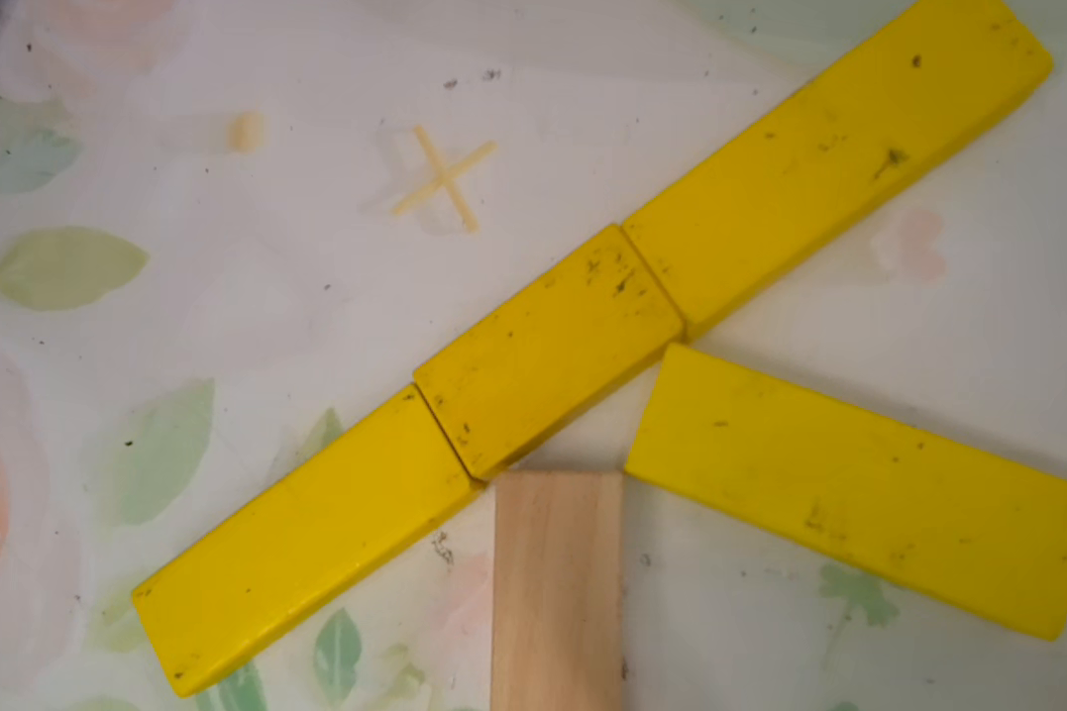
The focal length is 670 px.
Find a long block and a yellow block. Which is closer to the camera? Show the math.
Long block: at (386, 483), depth ≈ 16.3 cm
Yellow block: at (928, 512), depth ≈ 13.9 cm
Comparison: 13.9 < 16.3
Closer: yellow block
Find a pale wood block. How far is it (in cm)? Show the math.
Pixel: (558, 512)
Endpoints: (492, 690), (622, 693)
Size in pixels = √((622 − 492)² + (693 − 690)²) = 130 px
Real size ≈ 2.9 cm
Distance from the camera = focal length × real size / size in pixels = 670 × 2.9 / 130 = 14.9 cm
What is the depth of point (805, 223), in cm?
14.8
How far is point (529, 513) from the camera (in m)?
0.15
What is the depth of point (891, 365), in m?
0.15
